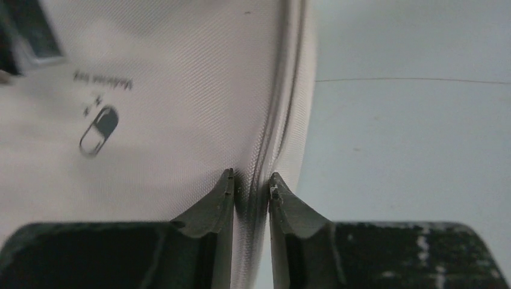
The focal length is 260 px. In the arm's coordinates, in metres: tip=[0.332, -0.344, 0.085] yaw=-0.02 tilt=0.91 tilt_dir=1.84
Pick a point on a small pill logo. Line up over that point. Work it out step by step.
Small pill logo: at (102, 127)
Spot straight below the gripper: (254, 177)
Offset right in the picture ≈ -0.139 m
Offset up in the picture ≈ 0.033 m
Picture right, in the arm's axes = (cos(yaw), sin(yaw)) = (cos(-0.02), sin(-0.02)) = (1.000, -0.020)
Picture up, in the arm's axes = (-sin(yaw), cos(yaw)) = (0.020, 1.000)
Move = offset right * picture right + offset up * picture up = -0.139 * (1.000, -0.020) + 0.033 * (0.020, 1.000) = (-0.138, 0.036) m
Target = tip + move = (0.332, -0.344) + (-0.138, 0.036) = (0.194, -0.308) m
Length of the move = sqrt((-0.138)^2 + 0.036^2) = 0.143 m
Lined up to begin with (within 0.02 m)? 0.143 >= 0.02, so no
